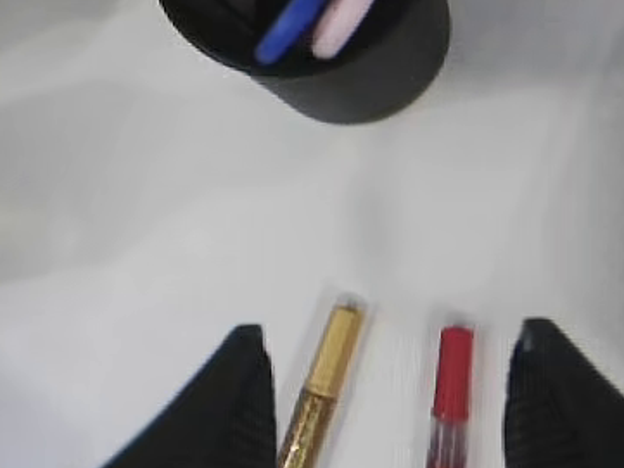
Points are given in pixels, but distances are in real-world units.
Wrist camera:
distance the spot at (x=225, y=94) to the spot at (x=165, y=49)	1.3 in
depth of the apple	no apple visible
